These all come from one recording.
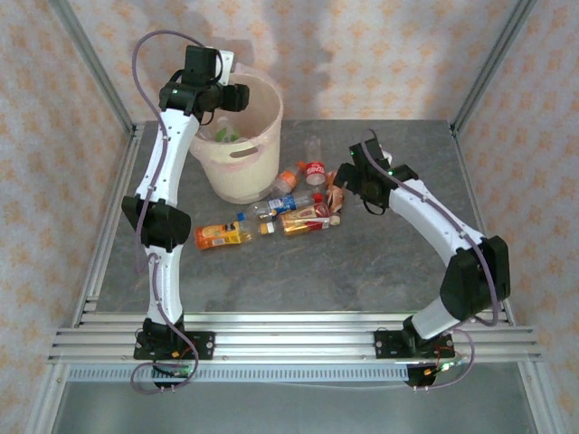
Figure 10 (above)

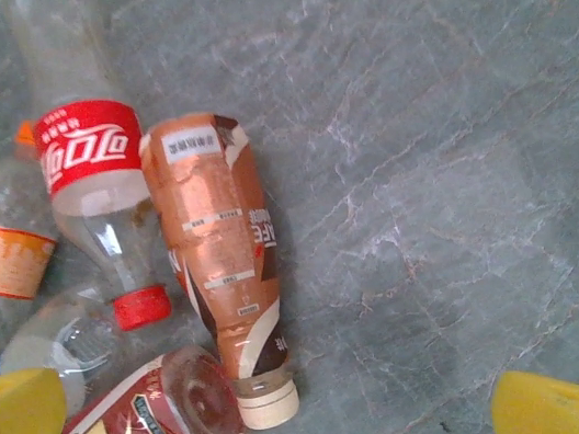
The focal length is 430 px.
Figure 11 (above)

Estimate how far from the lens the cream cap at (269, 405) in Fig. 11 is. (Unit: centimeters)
approx. 21.4 centimeters
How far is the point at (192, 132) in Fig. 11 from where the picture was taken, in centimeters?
approx. 21.0 centimeters
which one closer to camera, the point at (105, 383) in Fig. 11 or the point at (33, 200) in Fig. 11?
the point at (105, 383) in Fig. 11
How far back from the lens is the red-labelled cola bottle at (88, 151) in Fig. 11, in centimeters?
approx. 22.7 centimeters
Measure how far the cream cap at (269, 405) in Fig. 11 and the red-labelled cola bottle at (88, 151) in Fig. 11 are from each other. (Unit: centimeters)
approx. 16.4 centimeters
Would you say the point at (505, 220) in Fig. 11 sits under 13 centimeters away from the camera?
no
